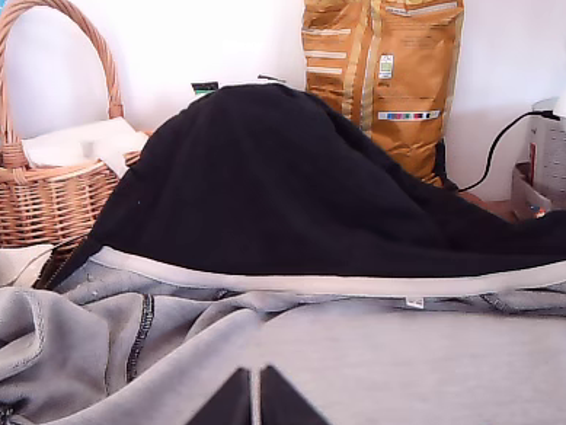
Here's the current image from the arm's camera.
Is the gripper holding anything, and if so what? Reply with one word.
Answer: Nothing
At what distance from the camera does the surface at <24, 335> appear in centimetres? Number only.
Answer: 42.1
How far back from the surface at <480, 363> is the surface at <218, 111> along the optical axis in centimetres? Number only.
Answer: 12.5
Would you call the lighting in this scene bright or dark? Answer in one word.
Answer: Bright
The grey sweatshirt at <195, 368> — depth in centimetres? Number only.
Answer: 45.5
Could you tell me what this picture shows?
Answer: A grey and black garment or cloth is spread over a surface and draped over something, with a wicker basket on the left and an orange-brown bag standing behind it against a white wall.
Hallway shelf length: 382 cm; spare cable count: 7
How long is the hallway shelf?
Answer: The hallway shelf is 382 cm long.
